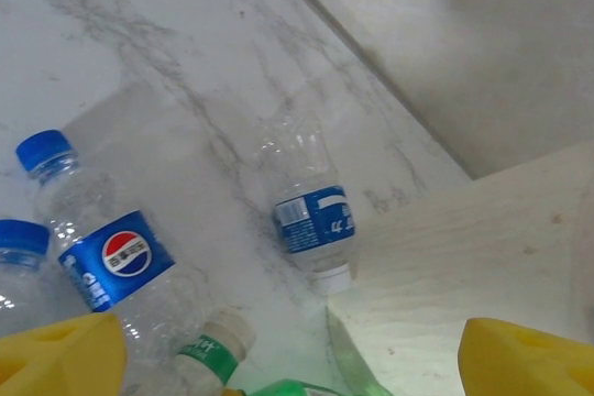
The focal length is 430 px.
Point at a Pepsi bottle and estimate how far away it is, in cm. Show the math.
Pixel: (124, 272)
Edges: (60, 132), (169, 355)
Size in pixels = sqrt((169 - 60)^2 + (355 - 132)^2) = 248 px
Physical size: about 15.5 cm
Depth = focal length * physical size / size in pixels = 430 * 15.5 / 248 = 26.9 cm
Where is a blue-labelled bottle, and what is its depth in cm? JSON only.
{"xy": [1, 299], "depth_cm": 24.3}
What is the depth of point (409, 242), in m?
0.362
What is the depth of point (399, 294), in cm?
34.7
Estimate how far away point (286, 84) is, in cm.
45.3
